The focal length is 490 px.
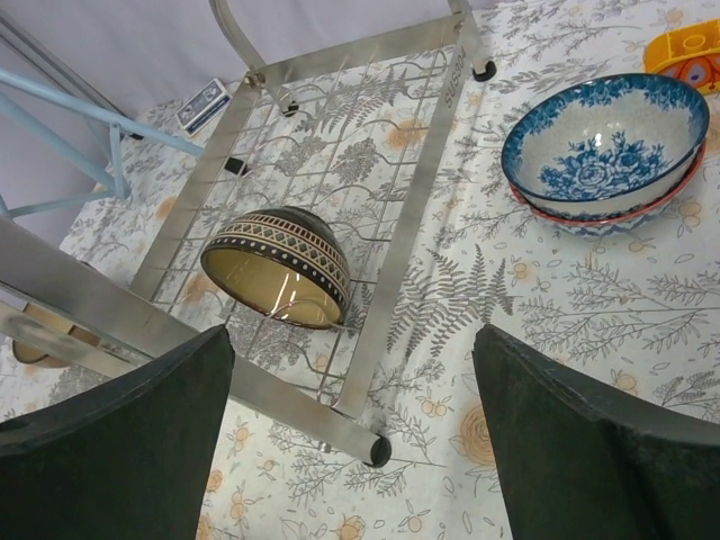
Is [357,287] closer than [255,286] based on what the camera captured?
No

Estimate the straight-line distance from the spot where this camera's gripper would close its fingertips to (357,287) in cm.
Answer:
28.7

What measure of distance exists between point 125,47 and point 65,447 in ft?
2.799

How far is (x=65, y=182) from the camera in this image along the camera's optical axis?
2.748ft

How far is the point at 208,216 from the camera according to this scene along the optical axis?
2.004ft

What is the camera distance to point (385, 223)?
1.509 ft

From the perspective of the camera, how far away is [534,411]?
0.325 feet

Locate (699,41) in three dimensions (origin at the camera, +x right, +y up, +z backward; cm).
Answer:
(24.2, 16.4, -34.8)

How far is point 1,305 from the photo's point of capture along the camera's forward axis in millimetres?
337

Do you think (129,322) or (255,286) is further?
(255,286)

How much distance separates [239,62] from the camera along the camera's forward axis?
2.398 feet

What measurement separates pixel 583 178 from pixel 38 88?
0.556m

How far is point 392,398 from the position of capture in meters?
0.365

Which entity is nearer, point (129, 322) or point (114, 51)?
point (129, 322)

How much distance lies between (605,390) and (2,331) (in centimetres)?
39.4

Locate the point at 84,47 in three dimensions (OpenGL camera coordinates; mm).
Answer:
(-446, 360, -779)

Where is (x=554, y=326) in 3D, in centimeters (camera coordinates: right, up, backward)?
(13.3, -3.9, -33.4)

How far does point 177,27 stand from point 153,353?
65.7 cm

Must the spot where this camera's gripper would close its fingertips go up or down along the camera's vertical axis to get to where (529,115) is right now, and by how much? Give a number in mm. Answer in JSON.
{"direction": "up", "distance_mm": 132}

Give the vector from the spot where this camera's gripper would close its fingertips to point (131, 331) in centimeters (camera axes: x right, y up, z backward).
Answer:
(-8.6, -0.4, -3.6)

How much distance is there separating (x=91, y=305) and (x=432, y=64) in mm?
477

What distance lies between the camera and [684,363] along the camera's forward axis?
286mm

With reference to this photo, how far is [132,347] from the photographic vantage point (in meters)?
0.187

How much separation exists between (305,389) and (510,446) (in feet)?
1.018

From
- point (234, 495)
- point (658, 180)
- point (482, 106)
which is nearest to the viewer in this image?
point (658, 180)

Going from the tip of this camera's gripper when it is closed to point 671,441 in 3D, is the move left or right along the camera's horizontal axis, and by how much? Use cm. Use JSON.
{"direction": "right", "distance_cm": 4.1}

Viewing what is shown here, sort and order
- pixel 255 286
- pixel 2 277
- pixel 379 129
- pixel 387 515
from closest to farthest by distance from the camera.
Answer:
pixel 2 277, pixel 387 515, pixel 255 286, pixel 379 129
